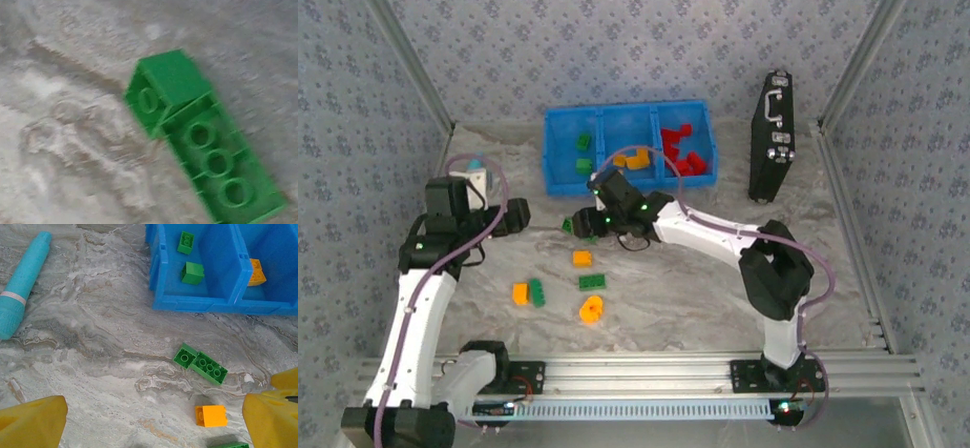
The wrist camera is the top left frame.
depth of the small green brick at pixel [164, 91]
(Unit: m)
0.200 m
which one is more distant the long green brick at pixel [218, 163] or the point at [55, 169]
the point at [55, 169]
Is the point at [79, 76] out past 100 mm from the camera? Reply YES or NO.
YES
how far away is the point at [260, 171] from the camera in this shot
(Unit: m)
0.186 m
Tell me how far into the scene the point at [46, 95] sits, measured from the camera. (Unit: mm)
264 mm
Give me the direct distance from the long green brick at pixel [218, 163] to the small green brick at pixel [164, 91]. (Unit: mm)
43 mm
